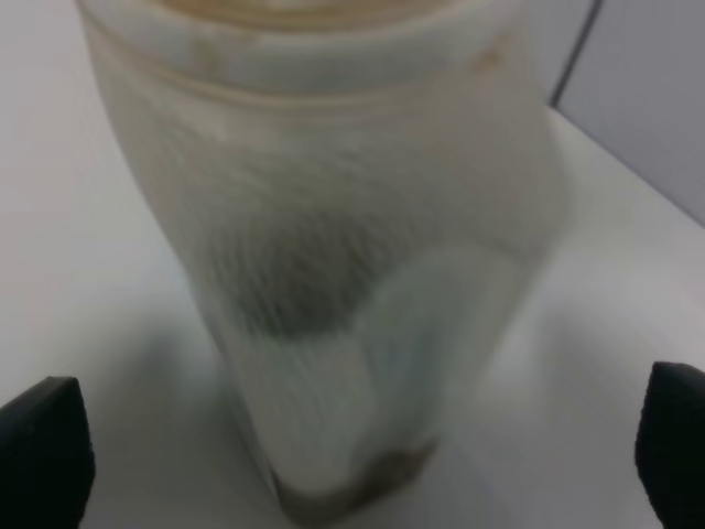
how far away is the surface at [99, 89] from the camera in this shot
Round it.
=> roughly 24 centimeters
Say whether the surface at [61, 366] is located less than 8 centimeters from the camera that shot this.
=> nope
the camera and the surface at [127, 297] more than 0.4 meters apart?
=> nope
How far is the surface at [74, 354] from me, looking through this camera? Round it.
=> roughly 18 centimeters
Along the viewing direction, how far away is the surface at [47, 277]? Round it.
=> roughly 20 centimeters
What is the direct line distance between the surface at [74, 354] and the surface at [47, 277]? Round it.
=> roughly 3 centimeters
